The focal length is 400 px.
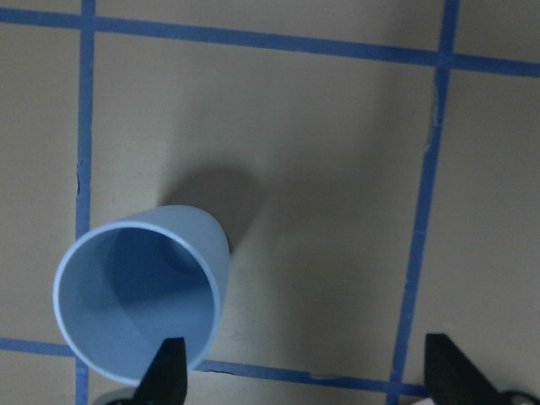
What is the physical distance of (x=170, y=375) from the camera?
4.58 inches

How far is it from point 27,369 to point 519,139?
40.6 cm

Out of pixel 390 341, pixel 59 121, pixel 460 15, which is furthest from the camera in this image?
pixel 390 341

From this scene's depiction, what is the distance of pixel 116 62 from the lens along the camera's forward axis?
0.263 m

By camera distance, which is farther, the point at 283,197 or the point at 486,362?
the point at 486,362

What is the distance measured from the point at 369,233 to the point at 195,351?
14.3 cm

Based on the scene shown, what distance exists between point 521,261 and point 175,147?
0.847 feet

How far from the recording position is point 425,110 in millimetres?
262

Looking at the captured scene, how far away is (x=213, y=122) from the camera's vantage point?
0.268 m

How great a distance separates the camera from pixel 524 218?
275 millimetres

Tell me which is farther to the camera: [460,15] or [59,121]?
[59,121]

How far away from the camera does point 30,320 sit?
1.000 feet

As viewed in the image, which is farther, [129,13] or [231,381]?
[231,381]

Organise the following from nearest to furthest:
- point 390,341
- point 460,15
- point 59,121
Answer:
point 460,15 < point 59,121 < point 390,341

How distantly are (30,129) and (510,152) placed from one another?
33.0cm

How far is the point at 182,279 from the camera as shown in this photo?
0.947 ft

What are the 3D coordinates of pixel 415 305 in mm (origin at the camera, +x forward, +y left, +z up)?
(291, -102, -76)

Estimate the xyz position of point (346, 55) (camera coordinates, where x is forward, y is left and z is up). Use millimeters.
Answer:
(257, -45, 95)

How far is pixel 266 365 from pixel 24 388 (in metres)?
0.196

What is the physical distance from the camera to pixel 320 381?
308mm

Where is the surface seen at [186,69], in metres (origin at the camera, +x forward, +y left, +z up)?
(0.262, 0.060, 0.088)

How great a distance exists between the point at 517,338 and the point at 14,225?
1.254ft

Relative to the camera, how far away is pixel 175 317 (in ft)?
0.827
